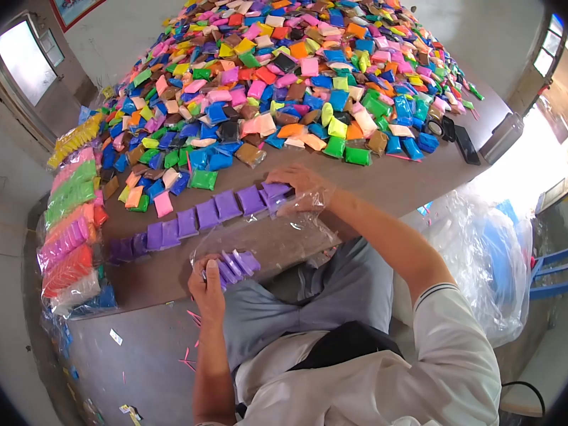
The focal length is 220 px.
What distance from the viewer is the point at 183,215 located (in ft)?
1.495

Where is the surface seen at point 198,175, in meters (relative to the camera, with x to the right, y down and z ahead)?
(-0.207, -0.090, 0.491)

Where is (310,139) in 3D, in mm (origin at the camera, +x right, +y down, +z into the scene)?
(66, -179, 506)

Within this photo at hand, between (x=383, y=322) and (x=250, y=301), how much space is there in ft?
1.113

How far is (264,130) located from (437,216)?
3.953 ft

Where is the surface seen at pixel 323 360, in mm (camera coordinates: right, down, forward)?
(71, 264, 321)

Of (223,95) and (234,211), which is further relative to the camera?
(223,95)

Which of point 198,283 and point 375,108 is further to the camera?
point 375,108

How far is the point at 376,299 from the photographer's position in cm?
45.3

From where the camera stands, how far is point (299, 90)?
0.531 m

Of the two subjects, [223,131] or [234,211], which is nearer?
[234,211]

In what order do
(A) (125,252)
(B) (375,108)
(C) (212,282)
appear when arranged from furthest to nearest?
1. (B) (375,108)
2. (A) (125,252)
3. (C) (212,282)

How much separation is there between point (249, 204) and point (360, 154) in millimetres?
293

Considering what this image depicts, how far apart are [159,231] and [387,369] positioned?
0.526 meters

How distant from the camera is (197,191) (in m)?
0.497

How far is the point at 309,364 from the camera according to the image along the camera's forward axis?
32.2 centimetres

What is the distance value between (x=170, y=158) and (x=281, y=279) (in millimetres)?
739

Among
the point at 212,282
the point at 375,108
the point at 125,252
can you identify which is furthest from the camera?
the point at 375,108

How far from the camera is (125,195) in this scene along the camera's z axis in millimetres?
493

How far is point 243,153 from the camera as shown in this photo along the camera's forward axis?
1.685 feet

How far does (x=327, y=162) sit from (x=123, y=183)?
0.605m

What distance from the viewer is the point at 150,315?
957 millimetres

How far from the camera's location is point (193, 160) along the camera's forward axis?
1.652ft
